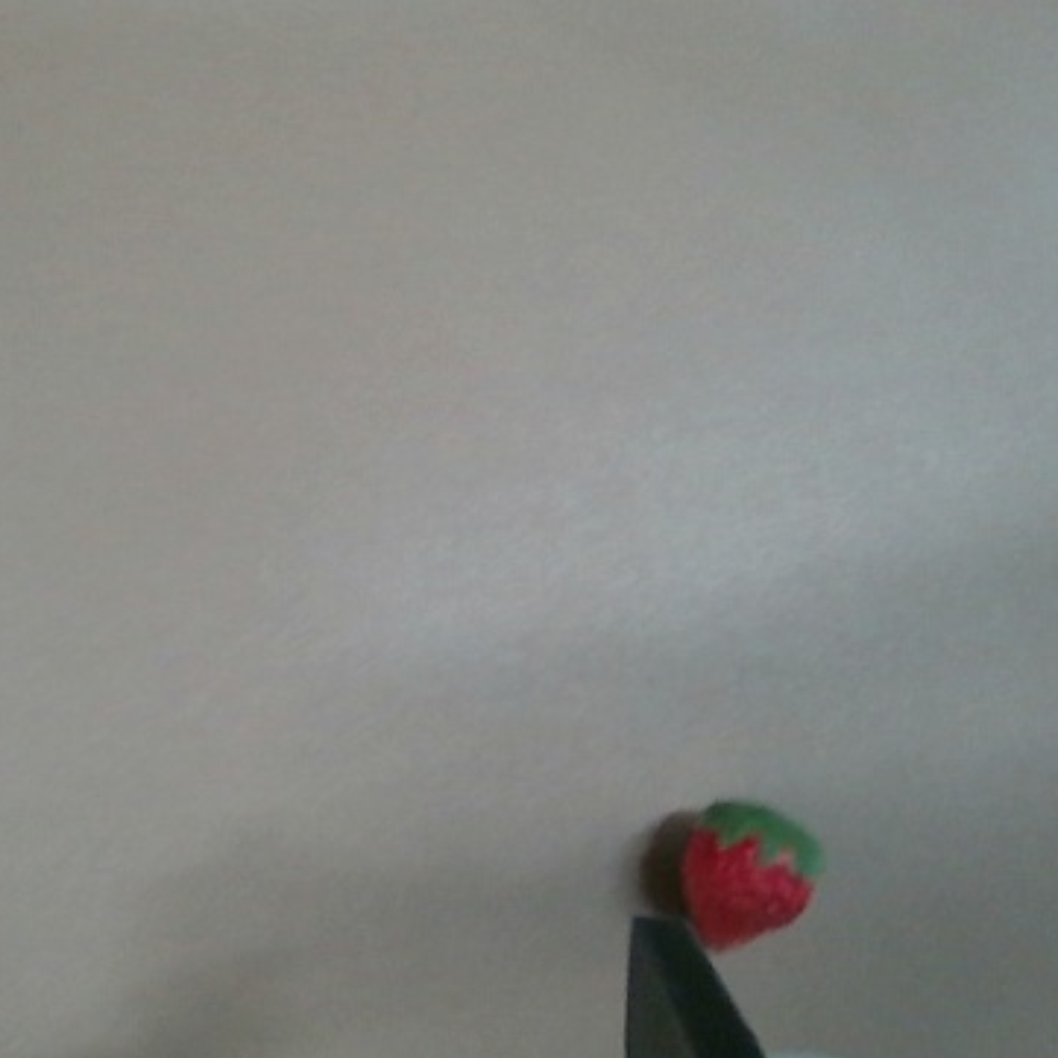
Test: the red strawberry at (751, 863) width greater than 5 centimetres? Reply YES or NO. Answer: NO.
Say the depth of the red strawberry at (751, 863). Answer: Around 25.5 centimetres.
